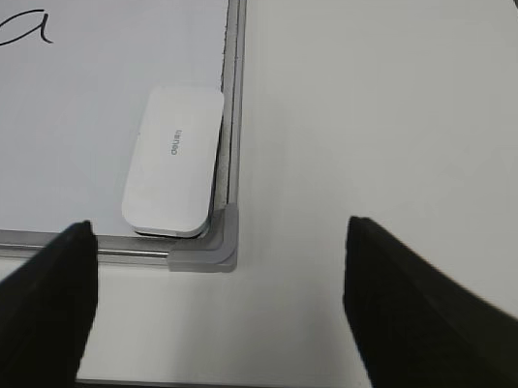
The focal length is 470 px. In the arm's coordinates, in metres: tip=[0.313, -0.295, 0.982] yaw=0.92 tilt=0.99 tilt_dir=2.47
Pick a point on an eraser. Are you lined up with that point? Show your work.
Eraser: pixel (175, 161)
Where the gripper would land if lowered straight down: (209, 370)
Gap right in the image ≈ -0.024 m
Gap up in the image ≈ 0.135 m
Image right, in the arm's axes = (cos(yaw), sin(yaw)) = (cos(0.92), sin(0.92)) = (0.606, 0.796)
Image up, in the arm's axes = (-sin(yaw), cos(yaw)) = (-0.796, 0.606)
Move = gap right × image right + gap up × image up = -0.024 × (0.606, 0.796) + 0.135 × (-0.796, 0.606) = (-0.122, 0.063) m
Goal = tip + move = (0.313, -0.295) + (-0.122, 0.063) = (0.191, -0.232) m
Distance to move = √((-0.122)² + 0.063²) = 0.137 m
Lined up (within 0.02 m)? 0.137 ≥ 0.02, so no
